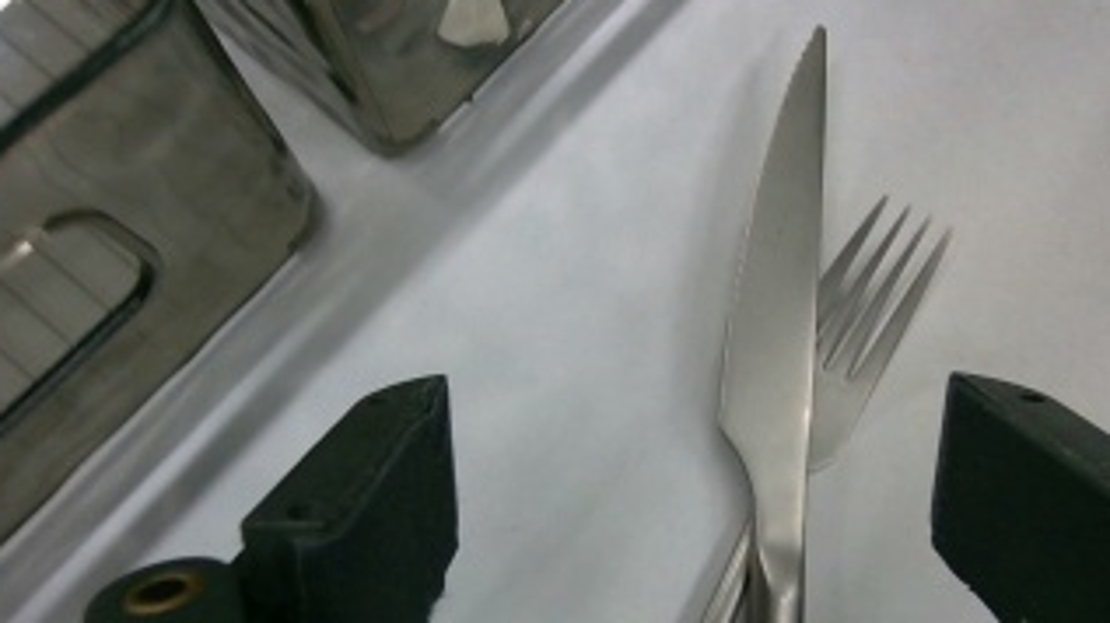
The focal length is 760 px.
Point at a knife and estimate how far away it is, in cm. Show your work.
Pixel: (775, 313)
Endpoints: (723, 406), (810, 410)
Size in pixels = sqrt((810 - 723)^2 + (410 - 406)^2) = 87 px
Physical size: about 2.0 cm
Distance = focal length * physical size / size in pixels = 760 * 2.0 / 87 = 17.5 cm
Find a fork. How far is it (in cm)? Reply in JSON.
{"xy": [856, 341], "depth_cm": 18.1}
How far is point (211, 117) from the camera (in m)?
0.123
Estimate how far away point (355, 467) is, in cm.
7.7
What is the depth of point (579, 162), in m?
0.185
